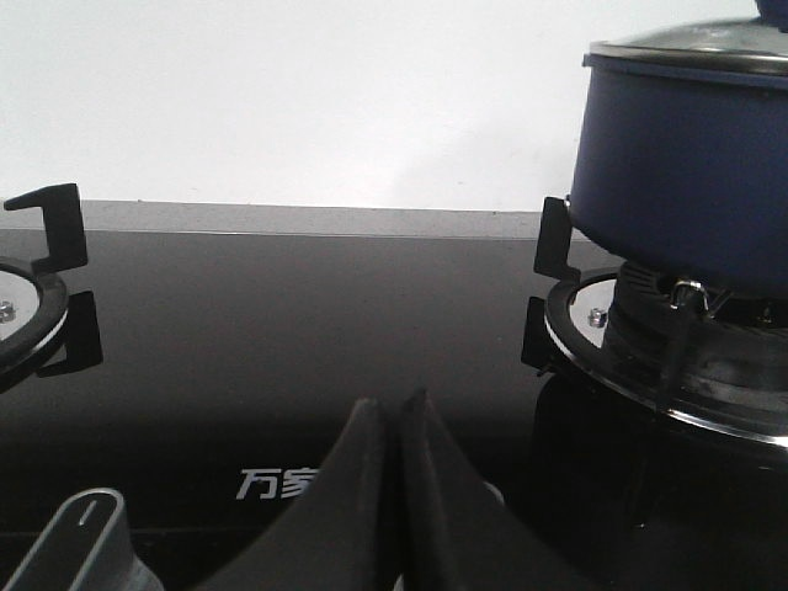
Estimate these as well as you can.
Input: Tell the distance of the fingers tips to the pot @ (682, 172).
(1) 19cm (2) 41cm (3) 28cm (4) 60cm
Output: 1
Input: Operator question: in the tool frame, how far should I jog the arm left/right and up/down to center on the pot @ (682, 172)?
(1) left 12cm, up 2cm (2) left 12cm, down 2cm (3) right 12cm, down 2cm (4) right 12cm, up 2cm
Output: 4
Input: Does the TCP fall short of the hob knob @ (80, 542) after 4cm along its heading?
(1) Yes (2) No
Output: 2
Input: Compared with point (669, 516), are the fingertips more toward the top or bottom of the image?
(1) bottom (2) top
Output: 2
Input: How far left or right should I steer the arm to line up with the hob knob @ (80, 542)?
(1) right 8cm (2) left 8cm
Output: 2
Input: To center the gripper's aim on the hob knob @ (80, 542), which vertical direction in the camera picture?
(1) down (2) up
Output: 1
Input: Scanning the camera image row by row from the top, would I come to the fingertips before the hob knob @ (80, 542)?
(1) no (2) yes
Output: 2
